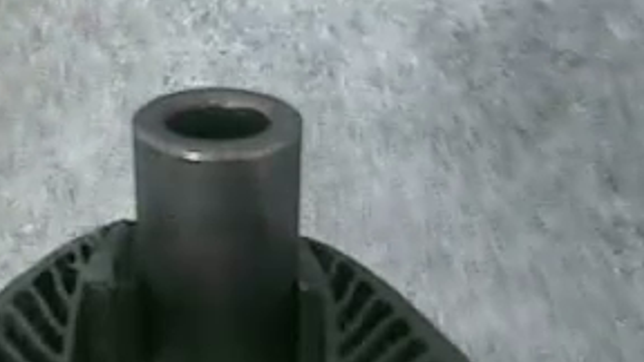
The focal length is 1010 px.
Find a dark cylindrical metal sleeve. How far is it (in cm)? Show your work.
Pixel: (218, 193)
Opposite edges: (135, 258), (298, 258)
Apparent size = 298 − 135 = 163 px
True size ≈ 2.0 cm
Distance from the camera = focal length × true size ÷ apparent size = 1010 × 2.0 ÷ 163 = 12.4 cm
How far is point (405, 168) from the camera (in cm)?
24.9
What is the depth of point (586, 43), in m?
0.252
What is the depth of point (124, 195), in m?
0.256
